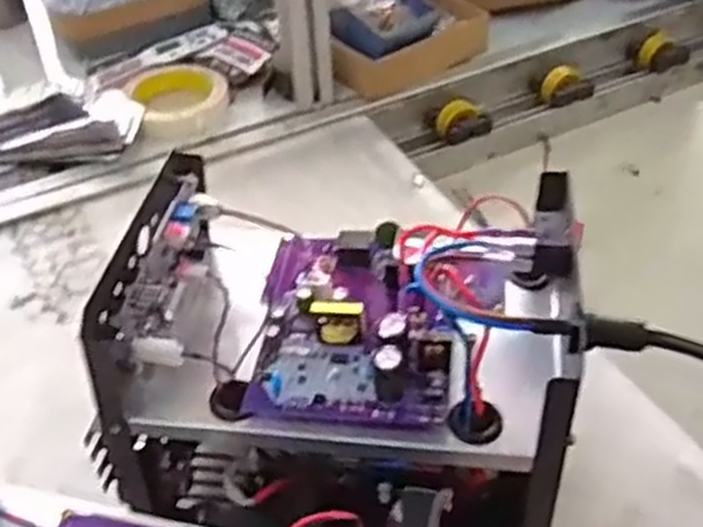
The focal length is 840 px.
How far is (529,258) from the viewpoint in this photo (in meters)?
0.438

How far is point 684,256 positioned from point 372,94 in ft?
1.146

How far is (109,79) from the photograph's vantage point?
0.906 meters

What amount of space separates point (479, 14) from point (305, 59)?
215mm

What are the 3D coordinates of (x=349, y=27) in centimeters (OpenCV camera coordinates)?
(-0.2, -24.2, 85.1)

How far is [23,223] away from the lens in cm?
74.8

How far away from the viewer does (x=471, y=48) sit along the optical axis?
3.008 feet

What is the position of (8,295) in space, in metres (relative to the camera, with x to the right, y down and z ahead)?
(-0.273, 0.025, 0.683)

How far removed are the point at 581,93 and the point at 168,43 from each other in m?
0.467

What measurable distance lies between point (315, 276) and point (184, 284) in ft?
0.260

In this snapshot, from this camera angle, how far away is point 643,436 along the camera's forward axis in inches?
21.37

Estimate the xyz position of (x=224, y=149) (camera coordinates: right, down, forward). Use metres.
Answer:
(-0.122, -0.110, 0.809)

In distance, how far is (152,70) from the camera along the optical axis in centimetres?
89.6

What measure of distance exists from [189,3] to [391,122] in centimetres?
28.5

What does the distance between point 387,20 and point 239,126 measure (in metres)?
0.188

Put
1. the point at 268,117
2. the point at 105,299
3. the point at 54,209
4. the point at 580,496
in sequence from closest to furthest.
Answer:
the point at 105,299 → the point at 580,496 → the point at 54,209 → the point at 268,117

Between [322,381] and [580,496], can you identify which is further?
[580,496]

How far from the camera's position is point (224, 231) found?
545mm

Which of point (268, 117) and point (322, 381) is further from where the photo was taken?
point (268, 117)

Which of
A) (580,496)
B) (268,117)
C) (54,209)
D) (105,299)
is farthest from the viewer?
(268,117)

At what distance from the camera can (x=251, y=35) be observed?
3.019 ft

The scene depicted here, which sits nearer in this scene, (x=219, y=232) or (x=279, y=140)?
(x=219, y=232)

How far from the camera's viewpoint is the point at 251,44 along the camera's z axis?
905 mm
